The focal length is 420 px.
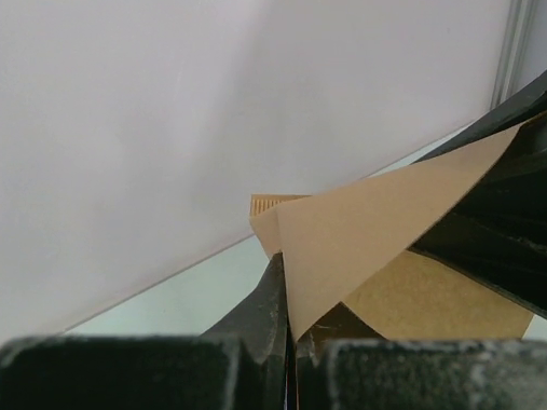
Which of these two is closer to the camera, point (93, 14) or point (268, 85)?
point (93, 14)

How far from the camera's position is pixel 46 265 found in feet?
1.971

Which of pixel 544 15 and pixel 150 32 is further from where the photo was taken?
pixel 544 15

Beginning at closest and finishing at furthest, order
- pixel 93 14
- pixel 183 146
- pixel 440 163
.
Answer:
pixel 440 163 → pixel 93 14 → pixel 183 146

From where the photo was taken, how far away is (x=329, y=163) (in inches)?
28.88

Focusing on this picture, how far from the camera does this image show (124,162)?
22.15 inches

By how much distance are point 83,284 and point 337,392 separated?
68.6cm

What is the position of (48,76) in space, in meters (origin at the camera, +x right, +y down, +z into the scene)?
(-0.241, -0.138, 0.468)

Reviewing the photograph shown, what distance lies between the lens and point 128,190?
588mm

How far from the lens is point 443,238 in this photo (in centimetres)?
12.9

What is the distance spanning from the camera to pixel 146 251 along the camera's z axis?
26.11 inches

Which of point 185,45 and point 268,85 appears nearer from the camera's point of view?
point 185,45

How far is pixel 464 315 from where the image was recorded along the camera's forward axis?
0.135m

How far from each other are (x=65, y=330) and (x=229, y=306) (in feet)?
0.874

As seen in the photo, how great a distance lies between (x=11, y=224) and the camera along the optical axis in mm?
544

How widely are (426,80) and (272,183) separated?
0.329 meters

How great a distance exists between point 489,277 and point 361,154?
2.134 feet

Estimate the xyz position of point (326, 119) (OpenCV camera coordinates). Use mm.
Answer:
(85, -137, 676)

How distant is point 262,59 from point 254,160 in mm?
153

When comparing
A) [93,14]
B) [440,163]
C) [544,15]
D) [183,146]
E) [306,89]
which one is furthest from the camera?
[544,15]

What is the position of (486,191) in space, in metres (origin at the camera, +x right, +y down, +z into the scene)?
(0.056, -0.004, 0.107)

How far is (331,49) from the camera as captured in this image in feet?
1.992

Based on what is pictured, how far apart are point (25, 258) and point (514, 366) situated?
653 millimetres
